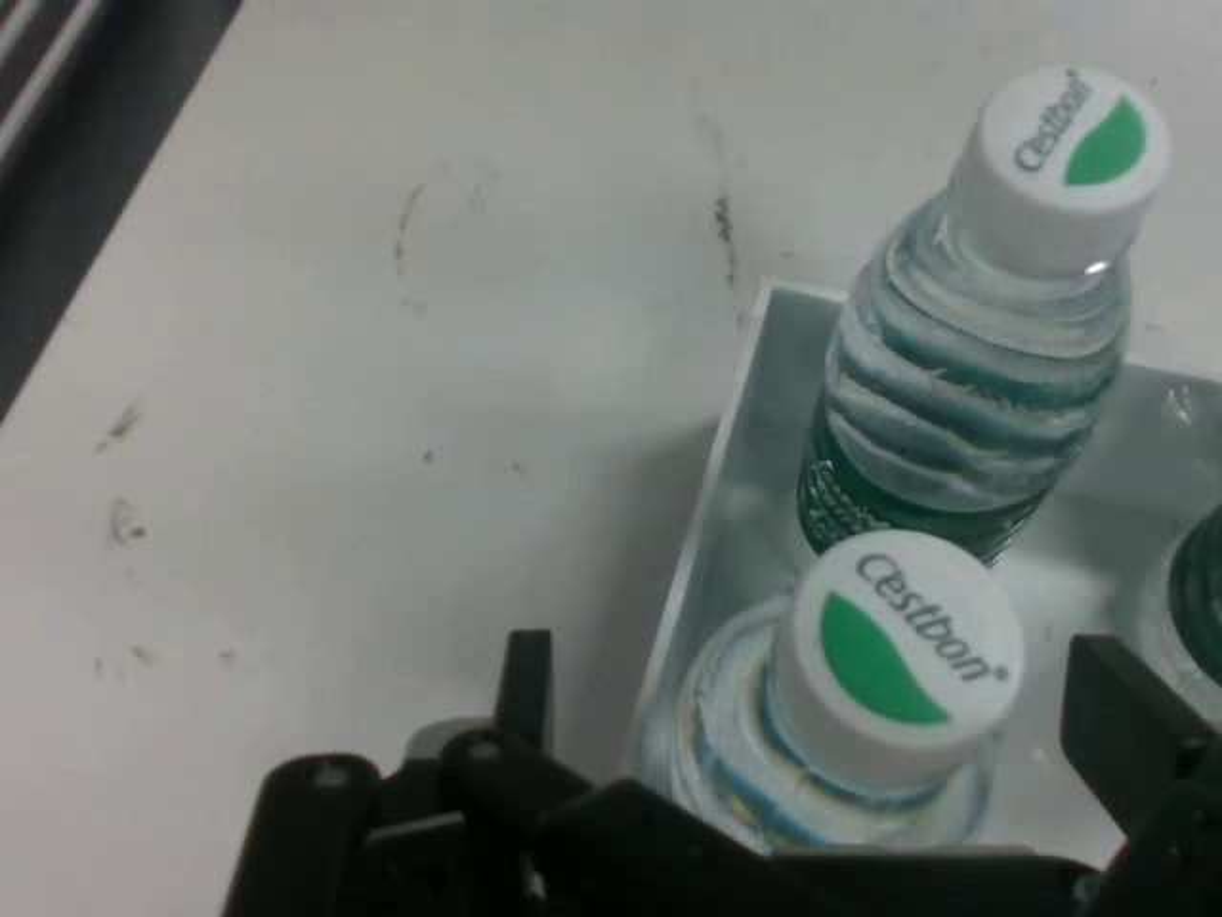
- How broad is the cap at (898,650)?
- 3.1 cm
